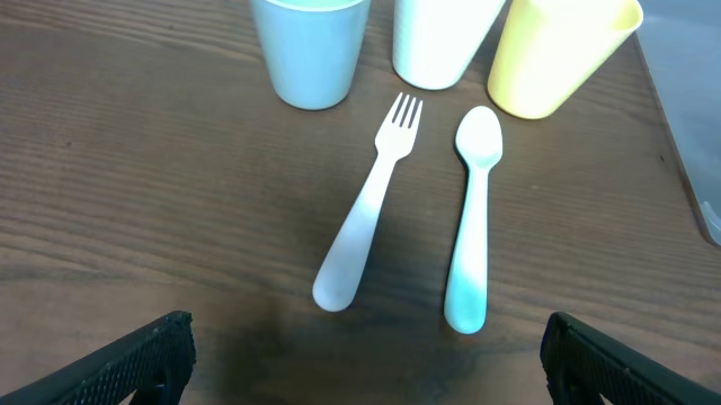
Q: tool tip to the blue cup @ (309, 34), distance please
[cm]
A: 16.6 cm
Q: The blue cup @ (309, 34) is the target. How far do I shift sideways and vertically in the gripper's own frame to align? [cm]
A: Left 2.9 cm; up 6.8 cm
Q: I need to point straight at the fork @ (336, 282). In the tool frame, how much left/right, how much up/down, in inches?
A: Left 0.5 in; down 2.0 in
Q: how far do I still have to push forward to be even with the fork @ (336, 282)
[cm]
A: 8.5 cm
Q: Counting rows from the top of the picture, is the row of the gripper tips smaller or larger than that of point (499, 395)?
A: Smaller
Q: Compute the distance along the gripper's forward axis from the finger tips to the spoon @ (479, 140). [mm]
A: 176 mm
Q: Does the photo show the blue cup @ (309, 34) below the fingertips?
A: No
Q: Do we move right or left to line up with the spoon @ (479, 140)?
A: Right
